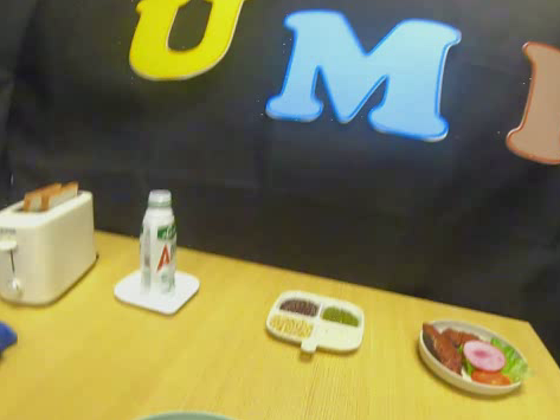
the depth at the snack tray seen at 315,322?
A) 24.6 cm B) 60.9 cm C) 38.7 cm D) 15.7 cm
B) 60.9 cm
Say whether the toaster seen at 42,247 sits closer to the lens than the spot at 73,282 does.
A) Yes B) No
A) Yes
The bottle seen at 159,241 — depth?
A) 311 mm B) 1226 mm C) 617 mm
C) 617 mm
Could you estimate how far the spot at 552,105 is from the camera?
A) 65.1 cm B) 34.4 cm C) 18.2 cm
A) 65.1 cm
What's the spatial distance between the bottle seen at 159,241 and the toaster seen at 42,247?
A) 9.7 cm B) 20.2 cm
B) 20.2 cm
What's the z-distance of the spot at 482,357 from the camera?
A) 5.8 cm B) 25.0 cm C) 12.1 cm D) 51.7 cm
D) 51.7 cm
